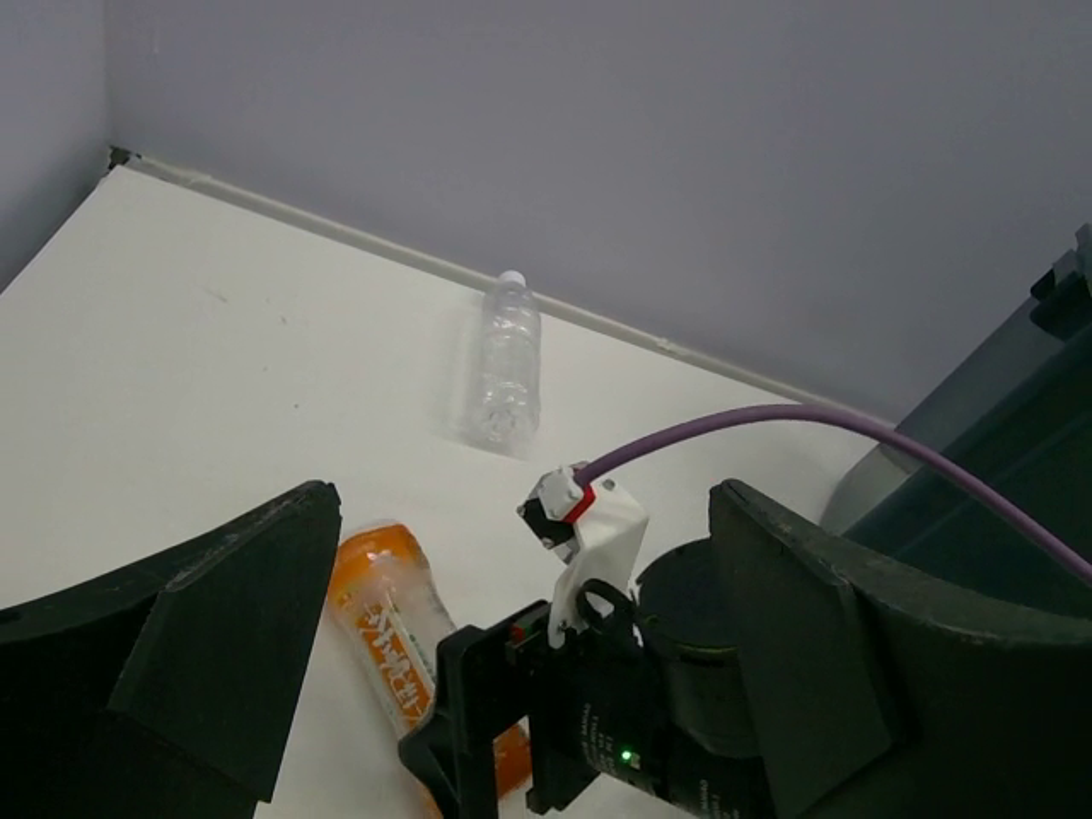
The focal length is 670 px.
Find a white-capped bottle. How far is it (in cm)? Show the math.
Pixel: (505, 396)
Opposite edges: (479, 360), (537, 361)
Size in pixels = √((537 − 479)² + (361 − 360)²) = 58 px
Actual size ≈ 5.9 cm
Depth = focal length × actual size / size in pixels = 670 × 5.9 / 58 = 68.2 cm
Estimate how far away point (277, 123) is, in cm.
62.9
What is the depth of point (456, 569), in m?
0.483
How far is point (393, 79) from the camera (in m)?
0.600
